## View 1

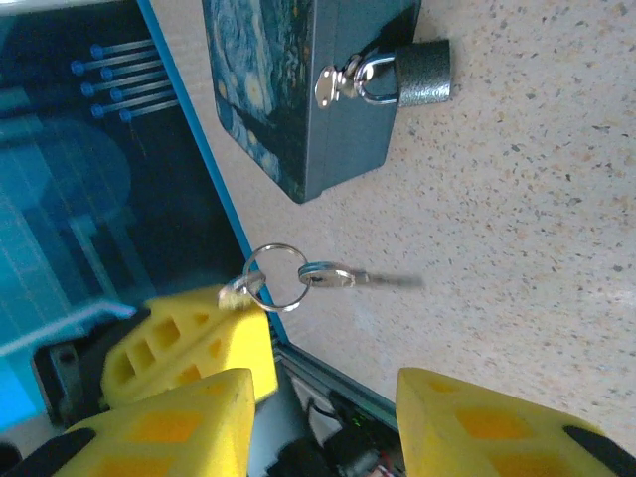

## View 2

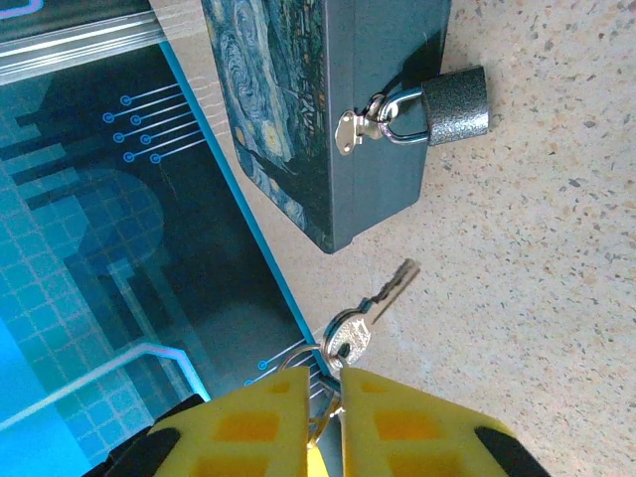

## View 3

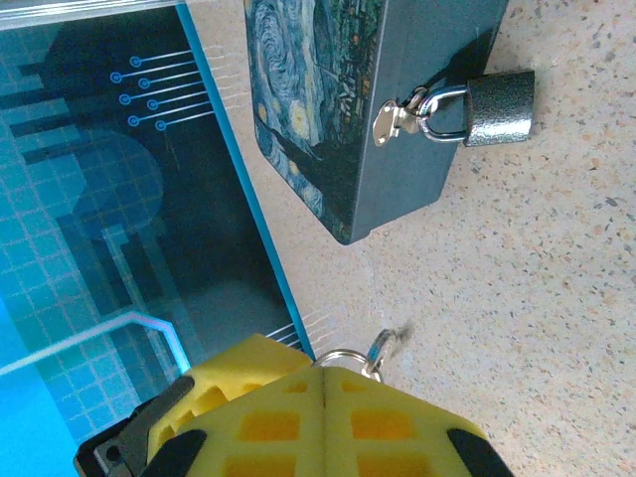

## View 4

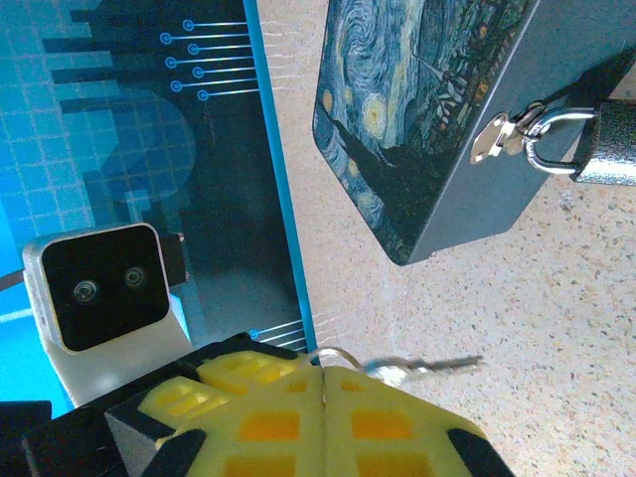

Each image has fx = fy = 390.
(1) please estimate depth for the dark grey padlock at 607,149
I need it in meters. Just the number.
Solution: 0.144
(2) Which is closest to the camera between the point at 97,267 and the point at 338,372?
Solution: point at 338,372
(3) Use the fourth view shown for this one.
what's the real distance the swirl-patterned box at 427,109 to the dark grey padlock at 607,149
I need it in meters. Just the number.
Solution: 0.068
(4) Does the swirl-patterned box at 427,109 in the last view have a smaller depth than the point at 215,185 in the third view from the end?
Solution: yes
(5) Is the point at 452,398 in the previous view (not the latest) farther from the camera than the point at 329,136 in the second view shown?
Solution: yes
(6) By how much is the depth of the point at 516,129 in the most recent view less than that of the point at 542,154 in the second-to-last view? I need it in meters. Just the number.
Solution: 0.034
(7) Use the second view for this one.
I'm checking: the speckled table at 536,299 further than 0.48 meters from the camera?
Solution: no
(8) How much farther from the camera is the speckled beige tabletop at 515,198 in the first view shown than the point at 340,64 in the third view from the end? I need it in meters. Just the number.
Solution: 0.050
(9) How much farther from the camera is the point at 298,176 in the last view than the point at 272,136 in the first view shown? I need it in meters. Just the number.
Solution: 0.306
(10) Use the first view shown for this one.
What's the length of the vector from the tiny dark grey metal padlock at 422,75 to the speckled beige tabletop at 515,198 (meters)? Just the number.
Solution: 0.083
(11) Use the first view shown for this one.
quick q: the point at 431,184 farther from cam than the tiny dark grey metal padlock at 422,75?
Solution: yes
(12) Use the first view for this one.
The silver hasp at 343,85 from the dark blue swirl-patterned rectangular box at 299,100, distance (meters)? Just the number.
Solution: 0.025
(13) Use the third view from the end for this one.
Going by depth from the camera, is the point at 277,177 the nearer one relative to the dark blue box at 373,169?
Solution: no
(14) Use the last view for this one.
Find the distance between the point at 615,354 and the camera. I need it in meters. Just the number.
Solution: 0.184
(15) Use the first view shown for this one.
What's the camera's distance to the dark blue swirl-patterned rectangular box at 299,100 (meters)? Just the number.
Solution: 0.210
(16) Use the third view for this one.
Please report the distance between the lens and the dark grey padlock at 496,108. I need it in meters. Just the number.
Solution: 0.173
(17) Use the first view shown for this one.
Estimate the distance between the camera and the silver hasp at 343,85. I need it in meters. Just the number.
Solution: 0.210
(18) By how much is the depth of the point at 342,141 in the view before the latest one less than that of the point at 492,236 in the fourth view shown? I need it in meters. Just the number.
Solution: 0.047
